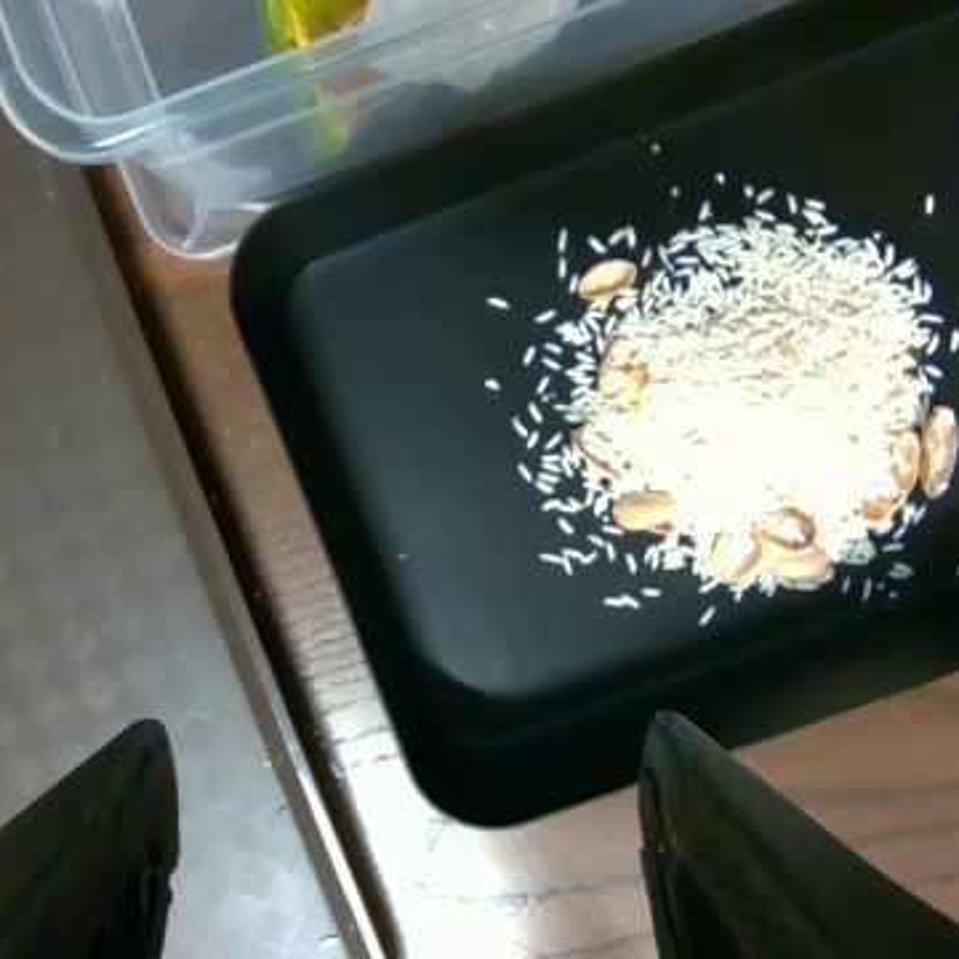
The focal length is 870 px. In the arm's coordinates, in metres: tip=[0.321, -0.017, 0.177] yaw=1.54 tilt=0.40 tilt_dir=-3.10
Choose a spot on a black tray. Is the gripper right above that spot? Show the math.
Black tray: pixel (864, 105)
Going straight down, the gripper lands at: (412, 569)
Offset right in the image ≈ 0.140 m
Offset up in the image ≈ 0.146 m
Image right, in the arm's axes = (cos(yaw), sin(yaw)) = (cos(1.54), sin(1.54)) = (0.031, 1.000)
Image up, in the arm's axes = (-sin(yaw), cos(yaw)) = (-1.000, 0.031)
Move = offset right × image right + offset up × image up = 0.140 × (0.031, 1.000) + 0.146 × (-1.000, 0.031) = (-0.142, 0.145) m
Goal = tip + move = (0.321, -0.017) + (-0.142, 0.145) = (0.179, 0.128) m
Length of the move = √((-0.142)² + 0.145²) = 0.203 m
Lined up (within 0.02 m)? 0.203 ≥ 0.02, so no
